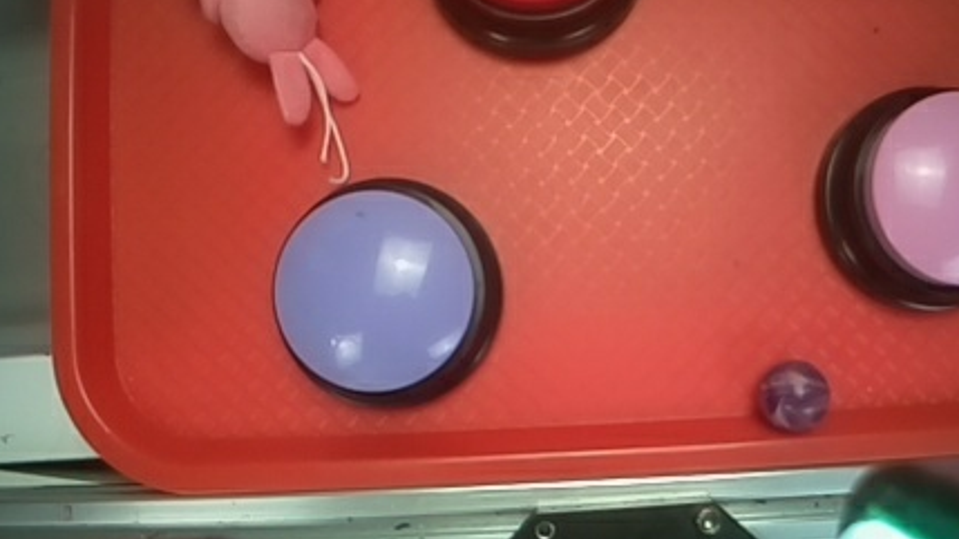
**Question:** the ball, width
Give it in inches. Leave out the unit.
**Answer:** 1.1

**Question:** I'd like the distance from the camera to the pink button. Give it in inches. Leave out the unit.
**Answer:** 10.3

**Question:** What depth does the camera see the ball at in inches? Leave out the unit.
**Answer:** 10.7

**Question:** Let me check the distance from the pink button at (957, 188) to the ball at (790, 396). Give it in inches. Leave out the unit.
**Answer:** 3.8

